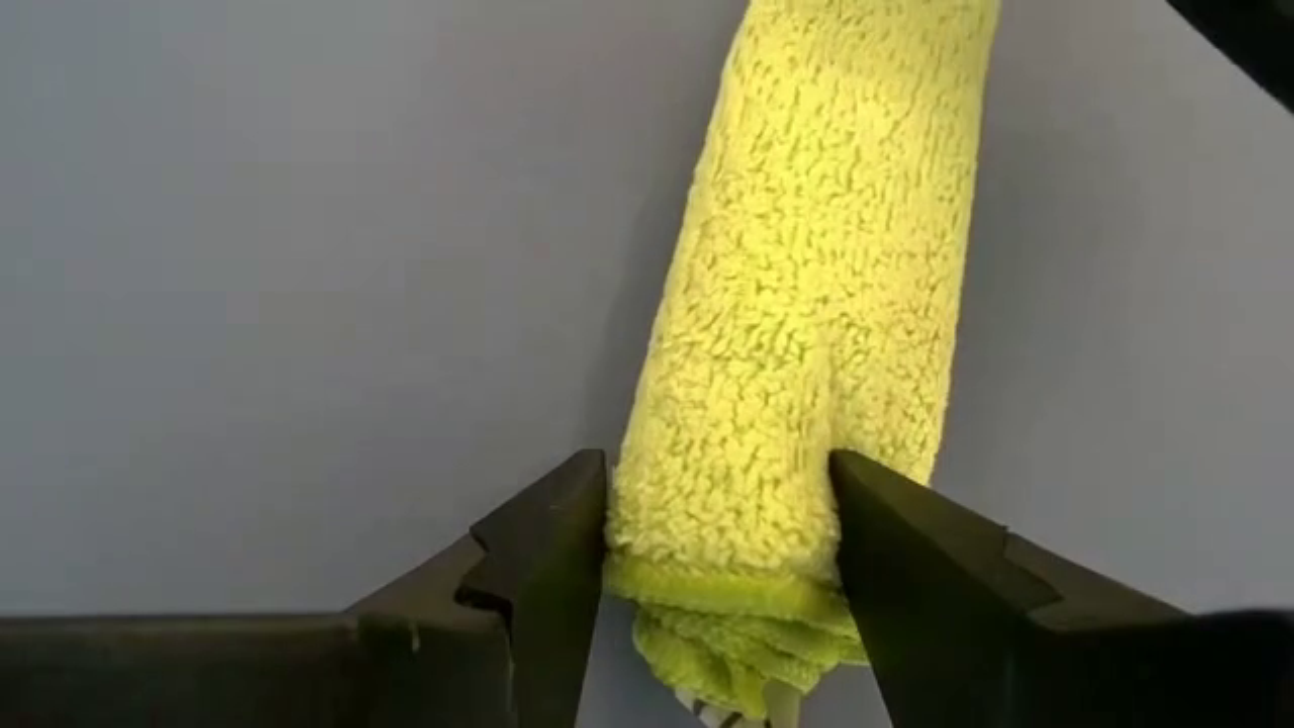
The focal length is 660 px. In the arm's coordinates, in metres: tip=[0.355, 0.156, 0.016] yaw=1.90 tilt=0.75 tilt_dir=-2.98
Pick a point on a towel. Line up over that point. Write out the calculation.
Towel: pixel (809, 342)
Spot straight below the gripper: (712, 478)
Error right in the picture ≈ 0.015 m
Error up in the picture ≈ 0.022 m
Picture right, in the arm's axes = (cos(yaw), sin(yaw)) = (cos(1.90), sin(1.90)) = (-0.323, 0.946)
Picture up, in the arm's axes = (-sin(yaw), cos(yaw)) = (-0.946, -0.323)
Move = error right * picture right + error up * picture up = 0.015 * (-0.323, 0.946) + 0.022 * (-0.946, -0.323) = (-0.026, 0.007) m
Goal = tip + move = (0.355, 0.156) + (-0.026, 0.007) = (0.329, 0.163) m
Length of the move = sqrt((-0.026)^2 + 0.007^2) = 0.027 m
Lined up already (within 0.02 m)? 0.027 >= 0.02, so no
